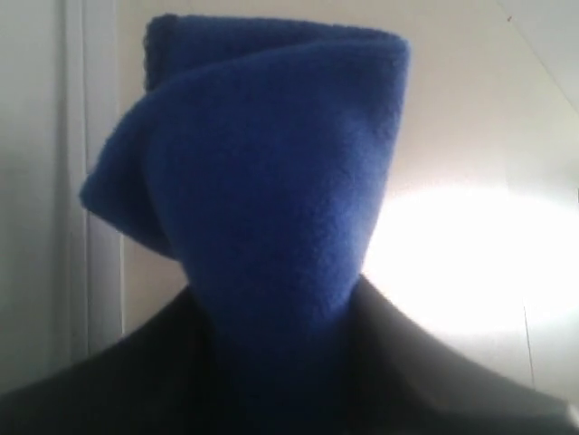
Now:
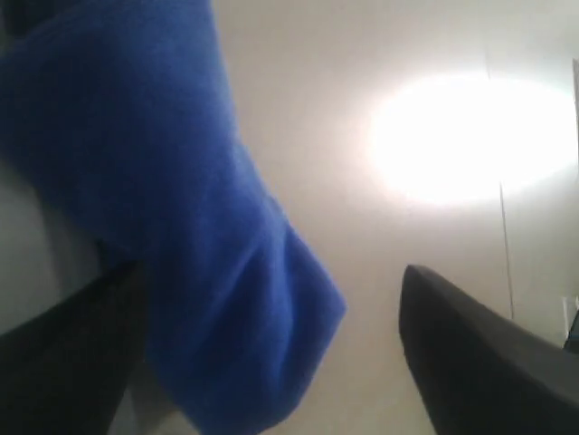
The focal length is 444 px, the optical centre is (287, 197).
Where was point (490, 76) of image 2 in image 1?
[510, 197]
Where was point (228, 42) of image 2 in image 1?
hidden
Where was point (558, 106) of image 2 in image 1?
[569, 232]
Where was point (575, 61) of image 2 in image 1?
out of view
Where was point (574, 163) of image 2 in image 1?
out of view
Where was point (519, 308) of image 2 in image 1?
out of view
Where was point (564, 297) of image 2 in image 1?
out of view
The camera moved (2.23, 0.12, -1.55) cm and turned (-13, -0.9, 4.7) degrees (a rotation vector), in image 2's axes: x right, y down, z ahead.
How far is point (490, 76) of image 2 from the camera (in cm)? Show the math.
In image 1: (510, 197)
Lens distortion: small
With the camera's turn undone = (510, 197) rotated by (13, 0.9, -4.7) degrees = (521, 75)
Disparity in x = 521 - 490 = 31 px
Pixels from centre = 521 - 287 = 234 px
Depth = (focal length × move right - pixels from centre × move ahead) / disparity = (444 × 2.23 - 234 × (-1.55)) / 31 = (990.12 - (-362.7)) / 31 = 1352.82 / 31 = 43.6 cm
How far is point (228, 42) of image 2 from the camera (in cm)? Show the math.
In image 1: hidden, so can't triangulate
Estimated depth ≈ 19.6 cm
